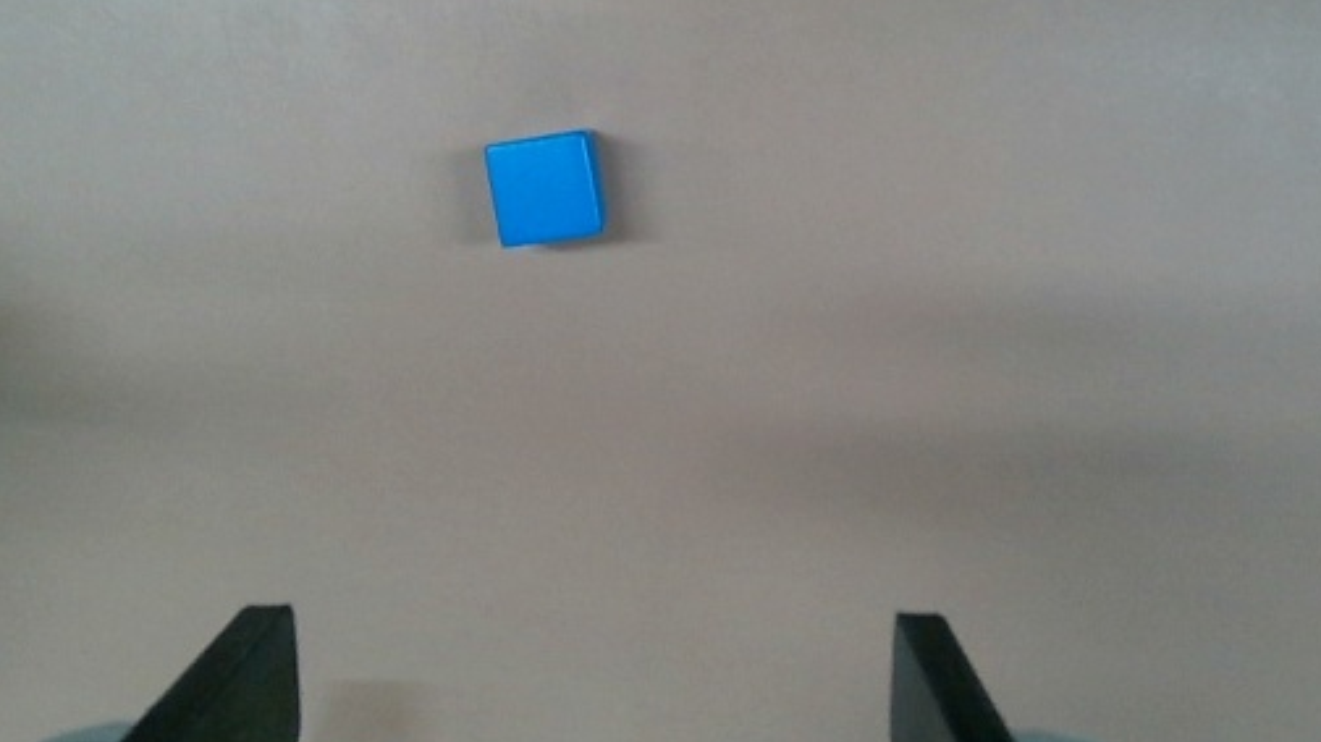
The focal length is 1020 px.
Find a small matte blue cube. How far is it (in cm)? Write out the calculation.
Position in the image: (546, 179)
Edge pixels: (493, 197), (600, 182)
Size in the image = √((600 − 493)² + (197 − 182)²) = 108 px
Physical size ≈ 5.1 cm
Depth = focal length × physical size / size in the image = 1020 × 5.1 / 108 = 48.2 cm
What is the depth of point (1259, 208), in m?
0.530
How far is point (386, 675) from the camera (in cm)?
57.6
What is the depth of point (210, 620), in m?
0.572
